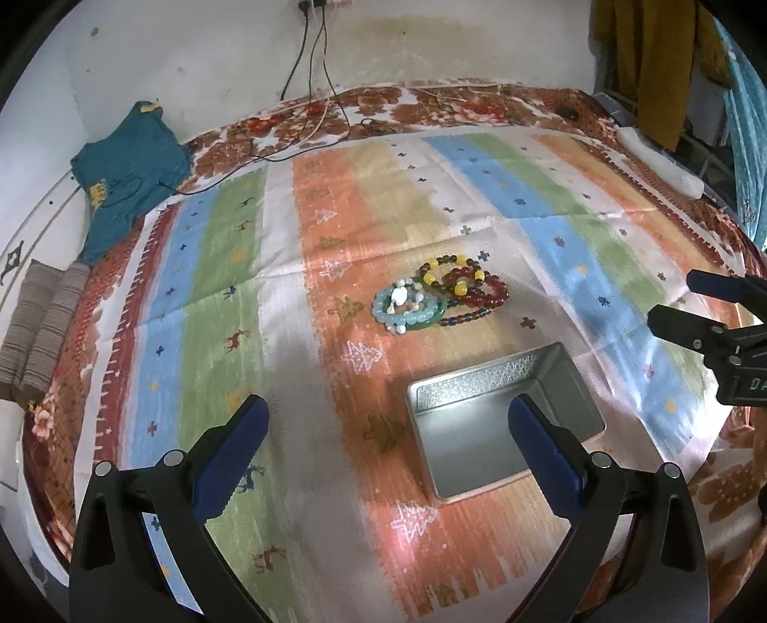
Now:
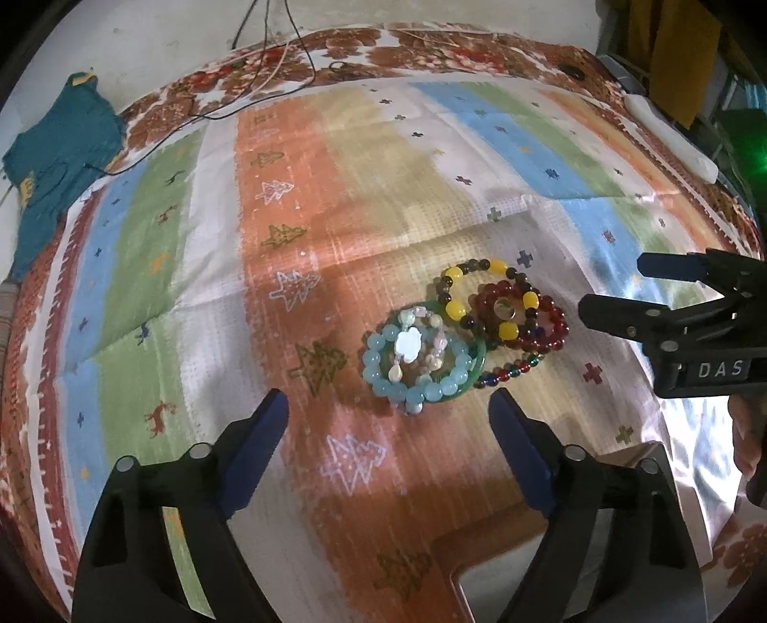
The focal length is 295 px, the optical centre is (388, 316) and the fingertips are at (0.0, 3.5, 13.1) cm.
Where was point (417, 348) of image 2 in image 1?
[404, 298]
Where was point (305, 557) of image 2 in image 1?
[320, 411]
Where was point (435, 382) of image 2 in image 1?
[413, 314]
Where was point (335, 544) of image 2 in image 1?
[342, 401]
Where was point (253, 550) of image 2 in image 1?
[286, 409]
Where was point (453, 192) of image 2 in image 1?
[439, 217]
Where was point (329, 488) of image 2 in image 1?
[344, 367]
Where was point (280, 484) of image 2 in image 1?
[314, 367]
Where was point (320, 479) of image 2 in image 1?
[340, 362]
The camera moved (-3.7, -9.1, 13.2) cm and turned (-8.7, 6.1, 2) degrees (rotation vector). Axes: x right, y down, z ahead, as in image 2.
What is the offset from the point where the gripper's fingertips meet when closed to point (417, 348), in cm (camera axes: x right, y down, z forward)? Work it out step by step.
Same point in image 1: (404, 298)
Lens distortion: small
Corrected for the turn = (404, 298) rotated by (8.7, -6.1, -2) degrees = (371, 252)
Disparity in y = 252 − 348 = -96 px
Pixels from centre = 252 − 316 = -64 px
Depth = (focal length × move down − pixels from centre × move ahead) / disparity = (295 × (-9.1) − (-64) × 13.2) / (-96) = (-2684.5 − (-844.8)) / (-96) = -1839.7 / (-96) = 19.2 cm
Right of the camera = (x − centre x) × depth / focal length = (417 − 388) × 19.2 / 295 = 1.9 cm
Down from the camera = (y − centre y) × depth / focal length = (348 − 316) × 19.2 / 295 = 2.1 cm
Offset = (right, down, depth) − fingertips = (1.9, 2.1, 19.2) − (0.0, 3.5, 13.1) = (1.9, -1.4, 6.1) cm
Between the fingers? no
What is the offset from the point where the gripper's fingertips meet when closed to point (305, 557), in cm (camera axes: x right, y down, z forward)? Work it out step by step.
Same point in image 1: (320, 411)
Lens distortion: too large to triangulate
Depth ≈ 12.8 cm
Right of the camera ≈ -5.1 cm
Down from the camera ≈ 14.6 cm
Offset = (right, down, depth) − fingertips = (-5.1, 14.6, 12.8) − (0.0, 3.5, 13.1) = (-5.1, 11.1, -0.3) cm
Between the fingers? no
